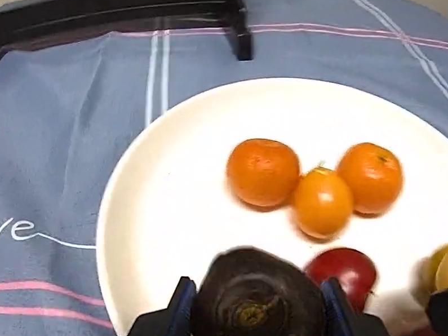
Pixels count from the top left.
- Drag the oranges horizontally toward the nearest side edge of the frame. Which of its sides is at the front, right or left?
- right
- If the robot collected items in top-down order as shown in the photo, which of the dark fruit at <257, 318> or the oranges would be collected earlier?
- the oranges
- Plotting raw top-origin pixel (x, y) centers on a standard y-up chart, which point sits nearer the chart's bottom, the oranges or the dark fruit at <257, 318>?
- the oranges
